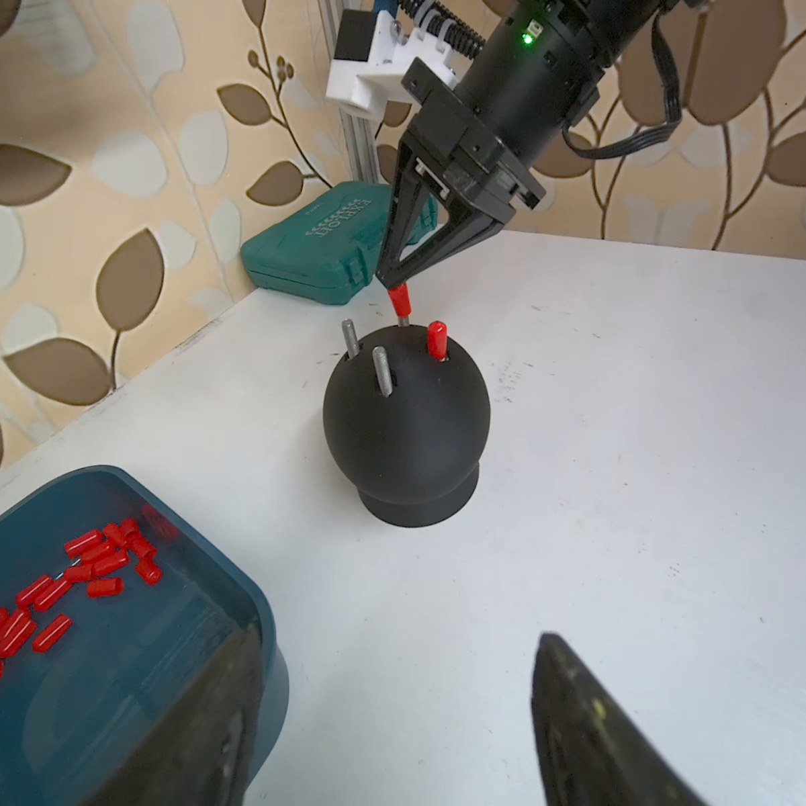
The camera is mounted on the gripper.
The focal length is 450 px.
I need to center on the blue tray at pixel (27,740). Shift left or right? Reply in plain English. In this image, the blue tray at pixel (27,740) sits on the gripper's left.
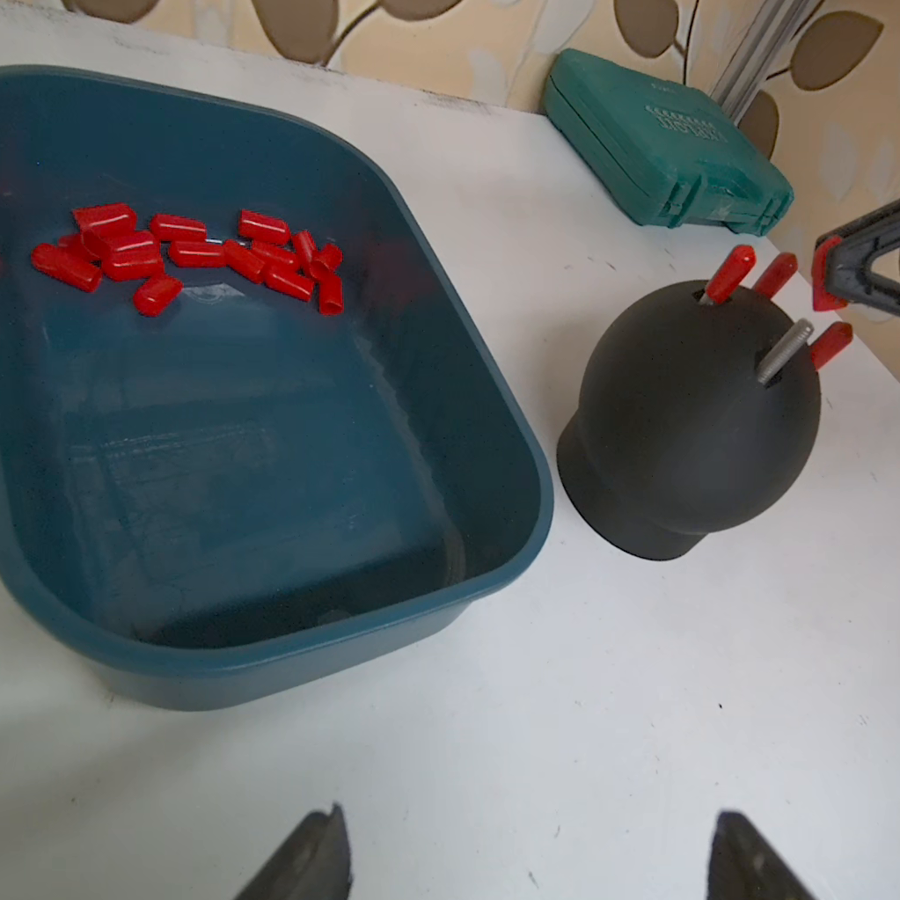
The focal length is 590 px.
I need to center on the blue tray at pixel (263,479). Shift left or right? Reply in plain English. In this image, the blue tray at pixel (263,479) sits on the gripper's left.
